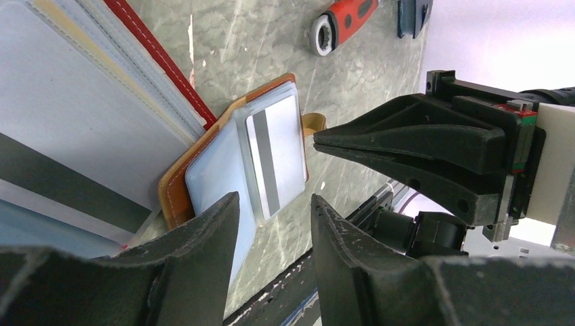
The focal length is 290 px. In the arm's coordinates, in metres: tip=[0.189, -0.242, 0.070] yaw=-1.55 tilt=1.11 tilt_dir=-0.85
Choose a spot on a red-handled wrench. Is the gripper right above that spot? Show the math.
Red-handled wrench: at (342, 20)
Where the gripper would land: (221, 185)
Offset right in the picture ≈ 0.154 m
Offset up in the picture ≈ 0.113 m
Picture right, in the arm's axes = (cos(yaw), sin(yaw)) = (cos(-1.55), sin(-1.55)) = (0.021, -1.000)
Picture up, in the arm's axes = (-sin(yaw), cos(yaw)) = (1.000, 0.021)
Move = offset right × picture right + offset up × picture up = 0.154 × (0.021, -1.000) + 0.113 × (1.000, 0.021) = (0.116, -0.152) m
Goal = tip + move = (0.189, -0.242) + (0.116, -0.152) = (0.305, -0.394) m
Distance to move = √(0.116² + (-0.152)²) = 0.191 m
Lined up (within 0.02 m)? 0.191 ≥ 0.02, so no
